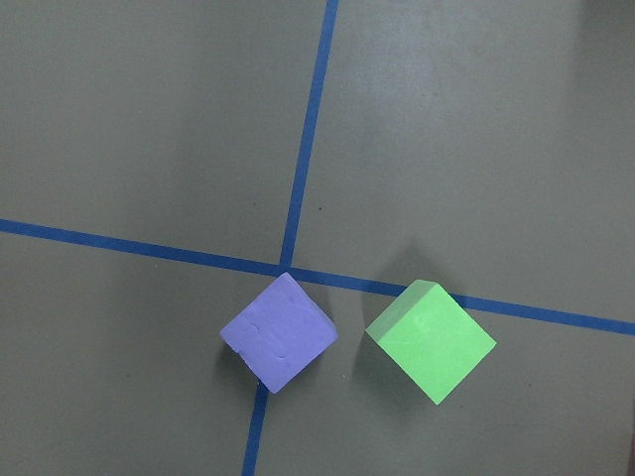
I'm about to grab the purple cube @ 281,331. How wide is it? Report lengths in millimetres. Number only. 62
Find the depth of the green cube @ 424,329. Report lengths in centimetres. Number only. 31.8
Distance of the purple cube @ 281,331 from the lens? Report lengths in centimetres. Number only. 31.8
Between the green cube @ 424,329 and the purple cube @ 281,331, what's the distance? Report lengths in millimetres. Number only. 99
